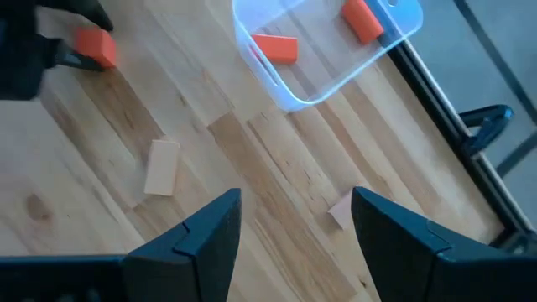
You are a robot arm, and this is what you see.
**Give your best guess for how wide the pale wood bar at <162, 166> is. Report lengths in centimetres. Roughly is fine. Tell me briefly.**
The pale wood bar at <162, 166> has a width of 3 centimetres.

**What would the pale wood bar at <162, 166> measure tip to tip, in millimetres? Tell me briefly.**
The longest side of the pale wood bar at <162, 166> is approximately 64 millimetres.

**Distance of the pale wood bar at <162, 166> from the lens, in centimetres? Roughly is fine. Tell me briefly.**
The pale wood bar at <162, 166> has a depth from the camera of 32 centimetres.

